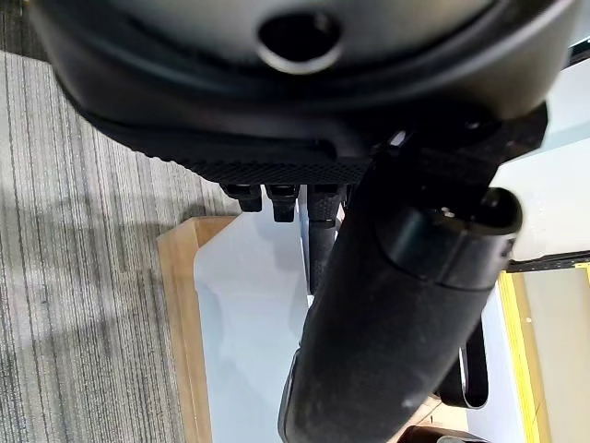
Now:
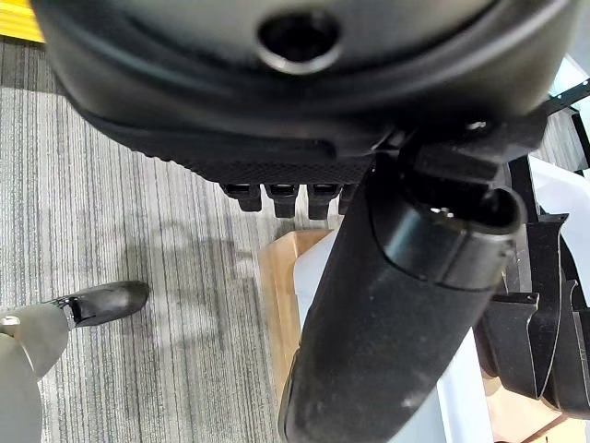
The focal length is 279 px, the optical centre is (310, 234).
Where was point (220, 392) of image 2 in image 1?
[106, 405]
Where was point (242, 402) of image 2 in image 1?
[136, 413]
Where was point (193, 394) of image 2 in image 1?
[68, 411]
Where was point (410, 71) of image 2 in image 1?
on the gripper
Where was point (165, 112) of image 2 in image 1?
on the gripper
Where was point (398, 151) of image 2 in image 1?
on the gripper
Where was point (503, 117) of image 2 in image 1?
on the gripper
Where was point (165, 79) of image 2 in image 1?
on the gripper
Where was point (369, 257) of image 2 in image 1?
on the gripper
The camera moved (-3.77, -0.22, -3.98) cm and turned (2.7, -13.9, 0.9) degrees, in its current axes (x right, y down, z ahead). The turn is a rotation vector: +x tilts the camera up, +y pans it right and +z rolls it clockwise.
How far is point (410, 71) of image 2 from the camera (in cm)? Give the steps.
Match in image 1: it moves with the camera, so can't triangulate
Depth by eye: about 4.8 cm
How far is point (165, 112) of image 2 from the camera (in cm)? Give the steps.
Match in image 1: it moves with the camera, so can't triangulate
Depth by eye: about 5.3 cm
